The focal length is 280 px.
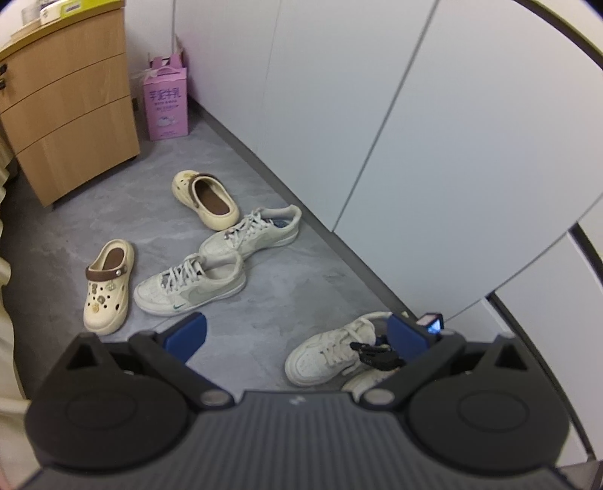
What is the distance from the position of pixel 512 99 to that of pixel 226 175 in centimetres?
82.1

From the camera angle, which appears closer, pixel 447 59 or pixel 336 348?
pixel 447 59

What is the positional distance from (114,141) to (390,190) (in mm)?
813

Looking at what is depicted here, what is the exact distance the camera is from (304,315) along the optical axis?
0.668 m

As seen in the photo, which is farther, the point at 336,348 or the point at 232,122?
the point at 232,122

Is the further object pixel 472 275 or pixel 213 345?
pixel 213 345

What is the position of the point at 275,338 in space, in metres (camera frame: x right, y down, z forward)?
(-0.056, 0.201, 0.622)

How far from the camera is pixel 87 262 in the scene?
24.16 inches

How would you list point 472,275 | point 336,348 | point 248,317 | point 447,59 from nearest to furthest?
point 447,59 → point 472,275 → point 336,348 → point 248,317

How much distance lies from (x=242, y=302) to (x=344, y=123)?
1.517ft

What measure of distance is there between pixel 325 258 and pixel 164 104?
0.772 metres

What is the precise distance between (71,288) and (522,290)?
1023mm

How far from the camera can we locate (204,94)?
0.884 m

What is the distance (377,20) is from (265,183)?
2.070 ft

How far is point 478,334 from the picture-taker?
1.623 ft

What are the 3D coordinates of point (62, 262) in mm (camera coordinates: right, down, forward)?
(-684, 33, 590)

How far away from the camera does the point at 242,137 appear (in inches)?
32.79

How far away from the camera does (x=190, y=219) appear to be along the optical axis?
76.0cm

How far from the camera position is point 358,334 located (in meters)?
0.553

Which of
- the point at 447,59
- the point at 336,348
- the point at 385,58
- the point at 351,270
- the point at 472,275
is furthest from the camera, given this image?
the point at 351,270

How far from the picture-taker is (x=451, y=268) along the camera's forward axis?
0.485 meters

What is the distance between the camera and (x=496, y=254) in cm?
39.2

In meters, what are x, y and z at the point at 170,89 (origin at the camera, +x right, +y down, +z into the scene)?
(-0.444, -0.555, 0.775)
